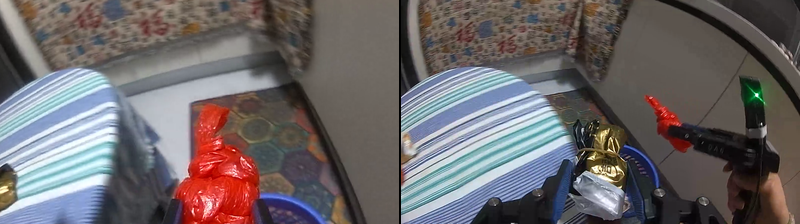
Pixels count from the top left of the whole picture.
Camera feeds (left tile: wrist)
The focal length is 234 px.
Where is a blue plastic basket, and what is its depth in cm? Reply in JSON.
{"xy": [305, 218], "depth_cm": 39.1}
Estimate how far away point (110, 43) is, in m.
0.816
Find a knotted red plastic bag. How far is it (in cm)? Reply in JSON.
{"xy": [216, 210], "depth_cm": 11.3}
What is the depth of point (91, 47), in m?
0.810
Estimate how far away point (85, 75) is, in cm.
41.6
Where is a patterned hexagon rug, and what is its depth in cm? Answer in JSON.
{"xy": [279, 138], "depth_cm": 79.3}
